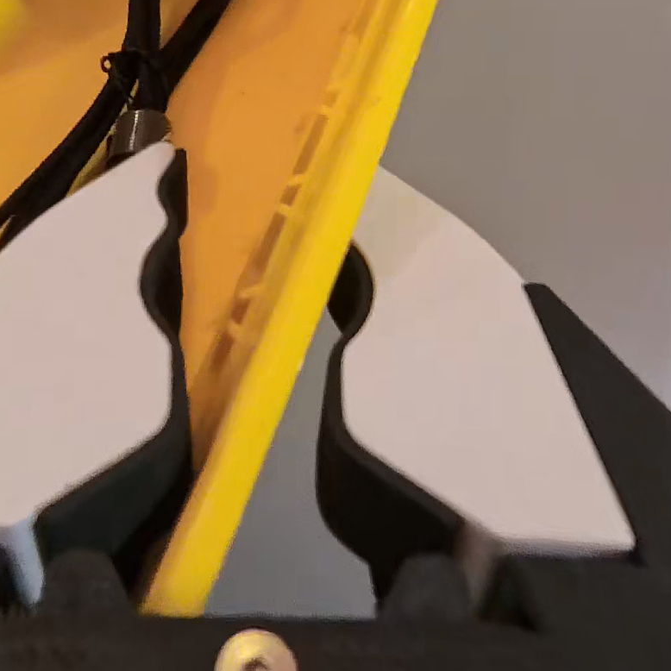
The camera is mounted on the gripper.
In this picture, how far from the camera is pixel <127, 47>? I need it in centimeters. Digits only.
17.4
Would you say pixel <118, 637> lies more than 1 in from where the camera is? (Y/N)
Y
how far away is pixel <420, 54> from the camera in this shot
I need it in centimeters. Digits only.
23.4
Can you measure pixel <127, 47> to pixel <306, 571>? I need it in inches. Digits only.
5.5
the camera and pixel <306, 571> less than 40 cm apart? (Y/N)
Y
